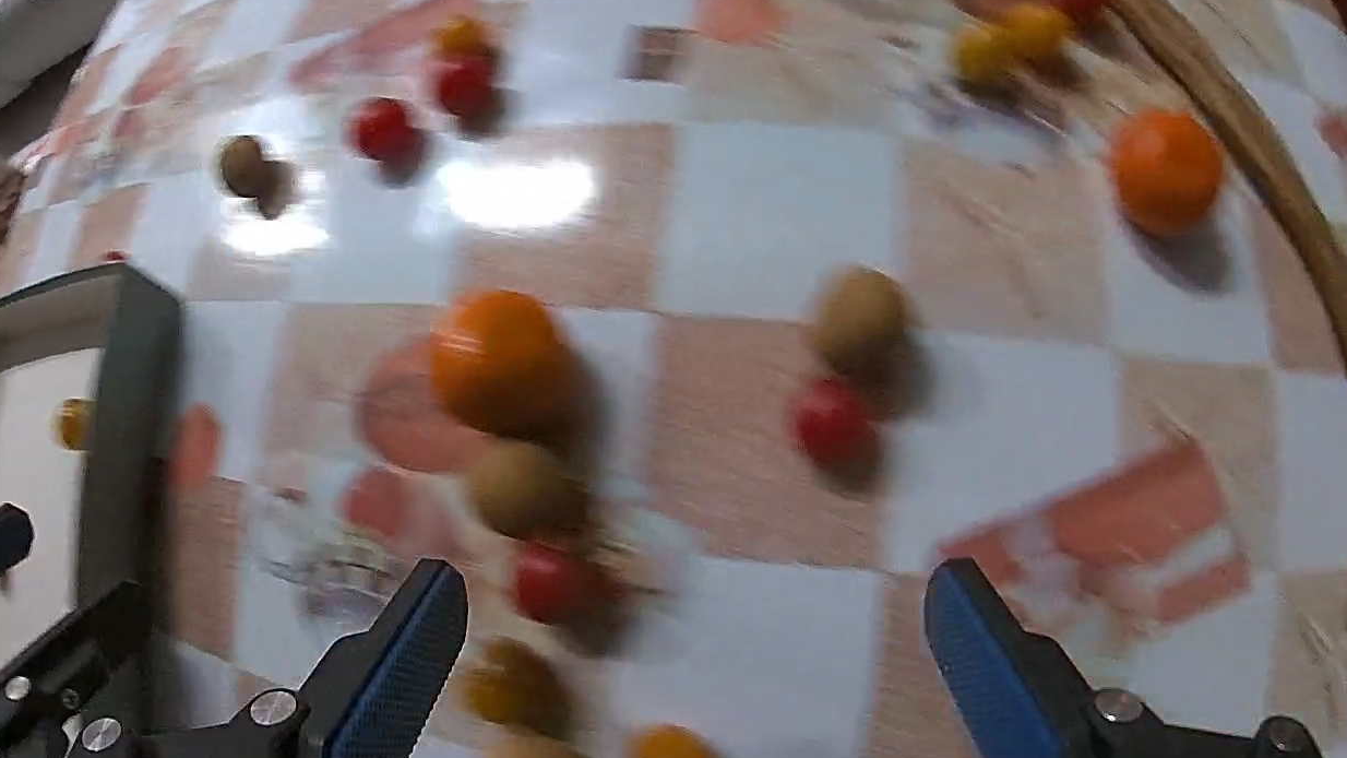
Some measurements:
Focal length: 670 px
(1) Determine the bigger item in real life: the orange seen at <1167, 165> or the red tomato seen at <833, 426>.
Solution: the orange
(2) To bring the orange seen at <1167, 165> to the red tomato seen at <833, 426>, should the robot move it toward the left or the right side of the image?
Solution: left
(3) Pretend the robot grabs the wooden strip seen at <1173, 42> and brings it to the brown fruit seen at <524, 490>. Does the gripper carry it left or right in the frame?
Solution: left
